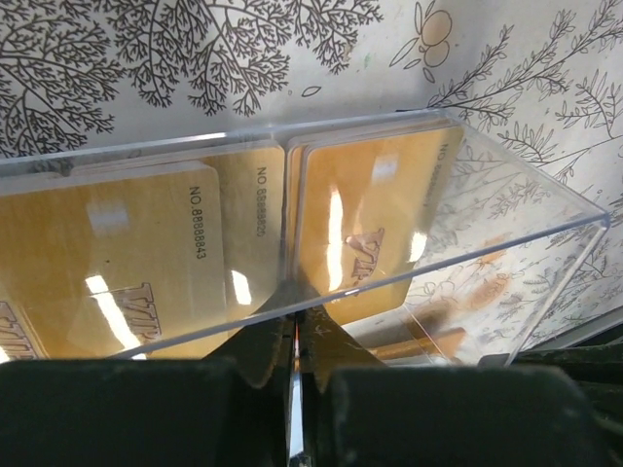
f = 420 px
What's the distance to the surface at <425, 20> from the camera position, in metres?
The camera is 0.117 m from the surface at <425, 20>.
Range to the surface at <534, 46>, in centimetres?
Somewhere near 14.0 cm.
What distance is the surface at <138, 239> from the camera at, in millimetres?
Its depth is about 111 mm.
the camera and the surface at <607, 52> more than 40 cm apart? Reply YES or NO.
NO.
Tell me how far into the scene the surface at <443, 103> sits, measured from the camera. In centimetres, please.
Maybe 14.0 cm.
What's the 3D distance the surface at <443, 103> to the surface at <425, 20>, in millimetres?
Roughly 30 mm.
